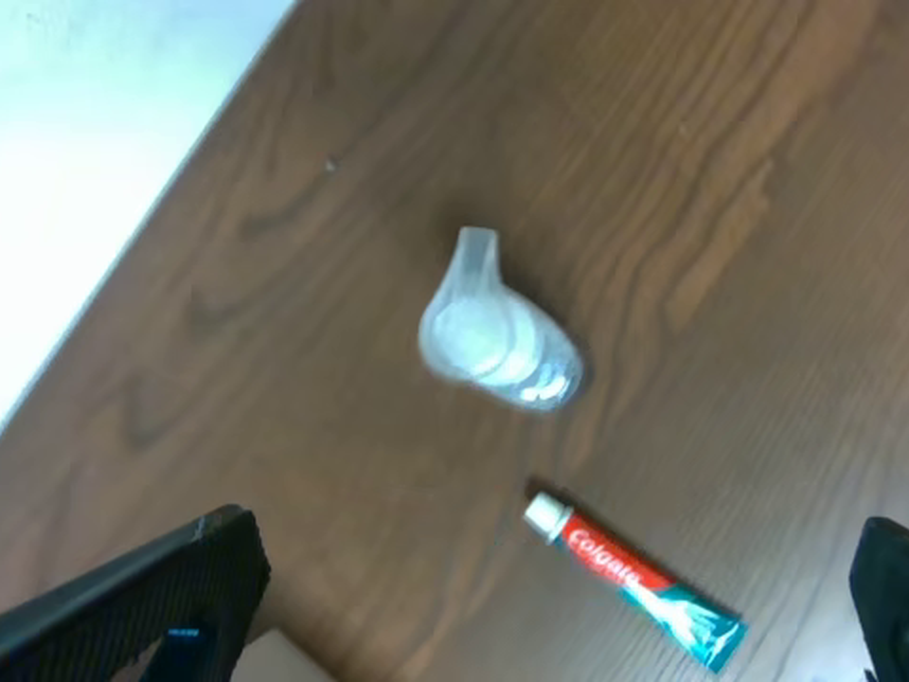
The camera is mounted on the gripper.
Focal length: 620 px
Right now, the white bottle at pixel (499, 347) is 14.8cm from the gripper tips.
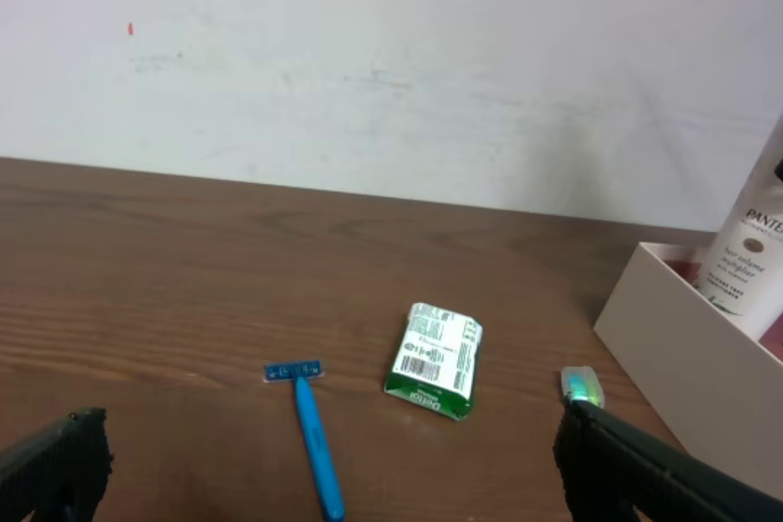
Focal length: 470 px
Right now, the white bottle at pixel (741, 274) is 34.5cm from the gripper tips.
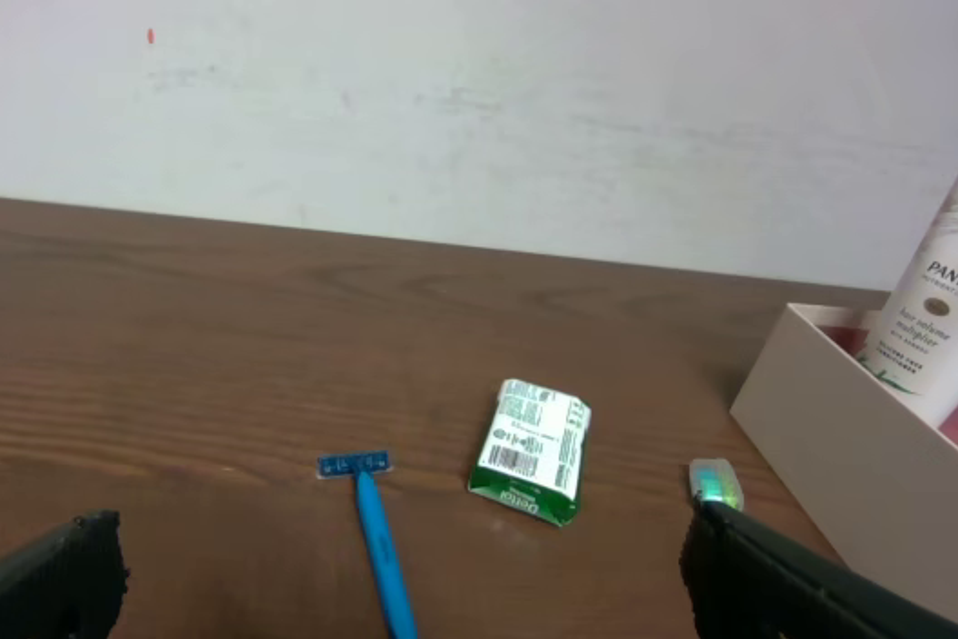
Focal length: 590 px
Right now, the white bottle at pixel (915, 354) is 34.4cm from the gripper tips.
